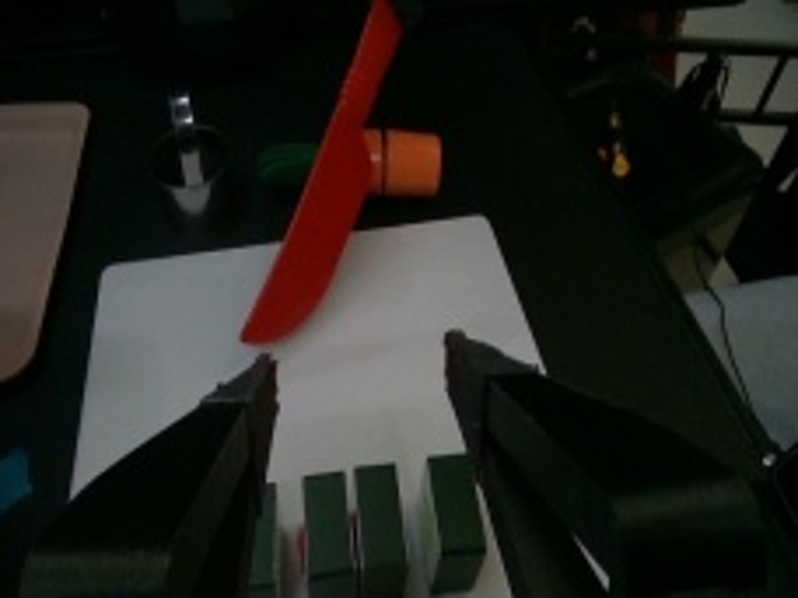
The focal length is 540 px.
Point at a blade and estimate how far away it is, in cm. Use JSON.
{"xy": [337, 187], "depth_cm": 32.9}
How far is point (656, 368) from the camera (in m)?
0.335
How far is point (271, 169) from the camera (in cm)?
38.7
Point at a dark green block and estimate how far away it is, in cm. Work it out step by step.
Pixel: (383, 554)
Edge pixels: (357, 536), (402, 534)
Size in pixels = √((402 - 357)² + (536 - 534)²) = 45 px
Physical size ≈ 2.0 cm
Distance = focal length × physical size / size in pixels = 540 × 2.0 / 45 = 24.0 cm
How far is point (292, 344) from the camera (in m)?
0.332
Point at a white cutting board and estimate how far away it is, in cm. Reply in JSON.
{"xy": [362, 379], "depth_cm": 32.0}
